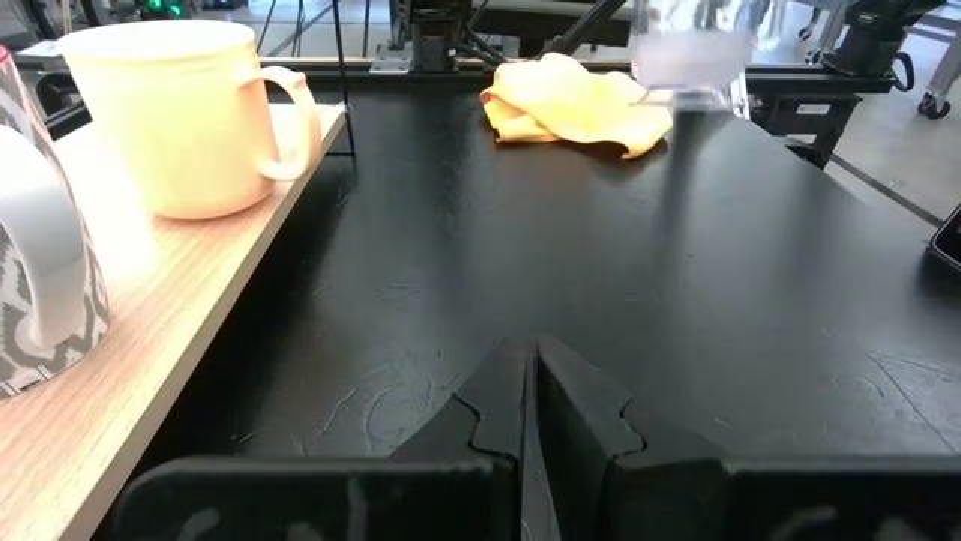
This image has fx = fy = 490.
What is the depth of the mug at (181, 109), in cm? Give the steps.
True size ≈ 8.6 cm
Endpoints: (110, 142), (273, 67)
Size in pixels = √((273 − 110)² + (142 − 67)²) = 179 px
Depth = focal length × true size / size in pixels = 490 × 8.6 / 179 = 23.5 cm
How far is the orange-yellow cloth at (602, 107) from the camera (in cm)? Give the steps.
True size ≈ 19.3 cm
Endpoints: (484, 90), (670, 117)
Size in pixels = √((670 − 484)² + (117 − 90)²) = 188 px
Depth = focal length × true size / size in pixels = 490 × 19.3 / 188 = 50.3 cm
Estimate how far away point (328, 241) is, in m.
0.33
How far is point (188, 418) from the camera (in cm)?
20.8
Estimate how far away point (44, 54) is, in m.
3.01
